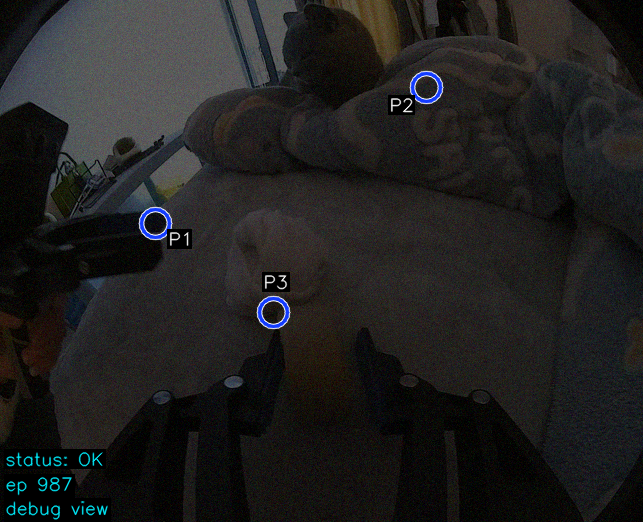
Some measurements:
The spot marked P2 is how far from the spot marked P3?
22.7 cm
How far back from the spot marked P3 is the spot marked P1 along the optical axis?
2.2 cm
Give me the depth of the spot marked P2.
16.2 cm
